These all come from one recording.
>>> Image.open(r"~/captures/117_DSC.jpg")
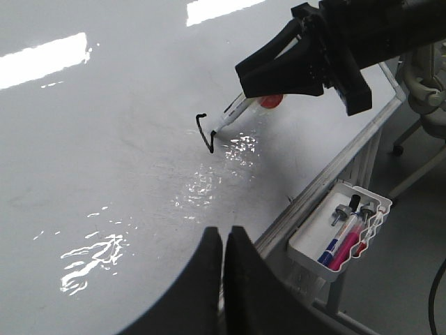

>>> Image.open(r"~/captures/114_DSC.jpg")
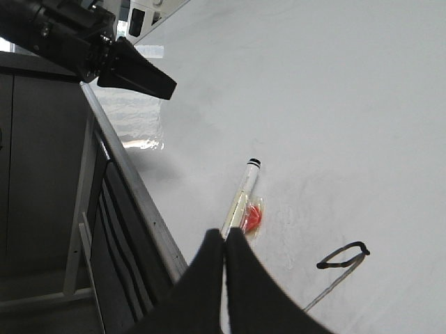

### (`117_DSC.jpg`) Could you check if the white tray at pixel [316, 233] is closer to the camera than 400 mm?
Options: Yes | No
No

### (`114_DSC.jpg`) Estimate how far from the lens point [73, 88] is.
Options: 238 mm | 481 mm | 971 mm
971 mm

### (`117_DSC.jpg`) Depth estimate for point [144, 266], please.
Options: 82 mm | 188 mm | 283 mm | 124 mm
283 mm

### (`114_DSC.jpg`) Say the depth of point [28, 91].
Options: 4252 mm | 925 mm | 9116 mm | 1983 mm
925 mm

